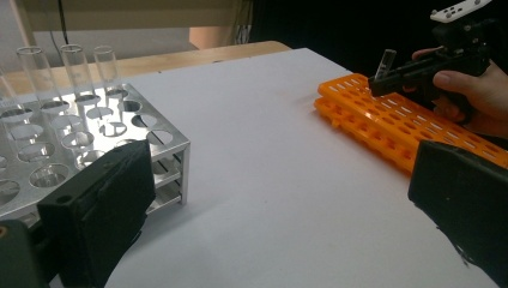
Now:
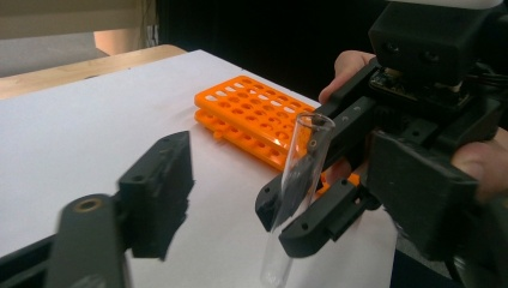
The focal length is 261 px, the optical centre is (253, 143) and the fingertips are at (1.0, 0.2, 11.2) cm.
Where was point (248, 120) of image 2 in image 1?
[369, 112]
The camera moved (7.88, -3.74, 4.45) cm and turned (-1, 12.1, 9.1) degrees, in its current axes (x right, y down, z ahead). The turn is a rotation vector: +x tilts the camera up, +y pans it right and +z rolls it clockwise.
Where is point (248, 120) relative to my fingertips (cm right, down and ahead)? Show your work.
Match in image 1: (369, 112)
Lens distortion: small
Without the rotation = (369, 112) rotated by (1, -12.1, -9.1) degrees = (302, 97)
Disparity in x = 302 - 248 = 54 px
Pixels from centre = 302 - 253 = 49 px
Depth = (focal length * move right - pixels from centre * move ahead) / disparity = (261 * 7.88 - 49 * 4.45) / 54 = (2056.68 - 218.05) / 54 = 1838.63 / 54 = 34.0 cm
Right of the camera = (x - centre x) * depth / focal length = (248 - 253) * 34.0 / 261 = -0.7 cm
Down from the camera = (y - centre y) * depth / focal length = (120 - 143) * 34.0 / 261 = -3.0 cm
Offset = (right, down, depth) - fingertips = (-0.7, -3.0, 34.0) - (1.0, 0.2, 11.2) = (-1.7, -3.2, 22.8) cm
Is that point where the fingertips would close? no
